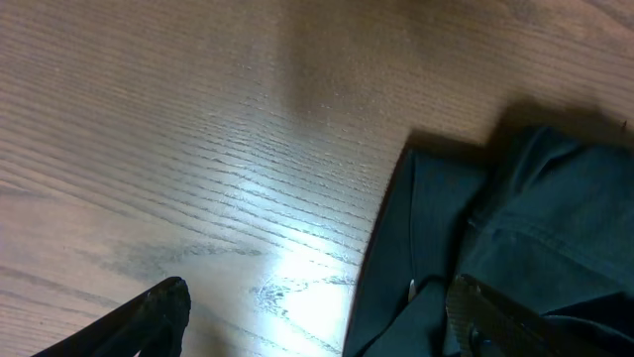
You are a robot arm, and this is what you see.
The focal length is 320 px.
- fingertips to the black garment located at <525, 224> along approach axis (cm): 8.3
- the black garment located at <525, 224> left-right offset (cm; count right as positive): +11.9
